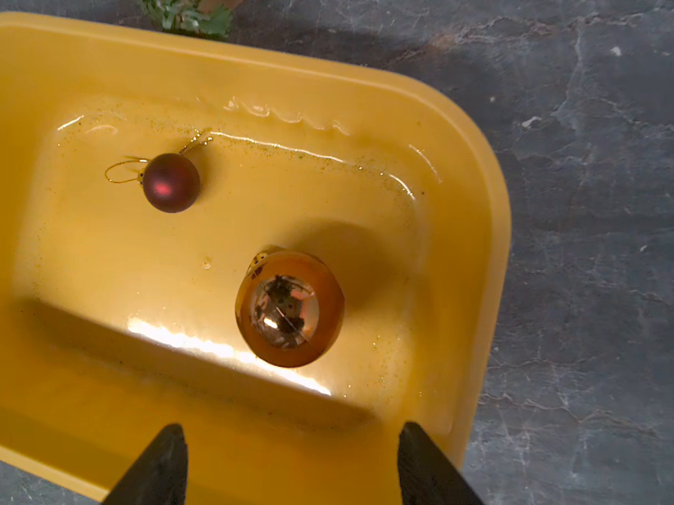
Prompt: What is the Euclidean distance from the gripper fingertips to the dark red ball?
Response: 134 mm

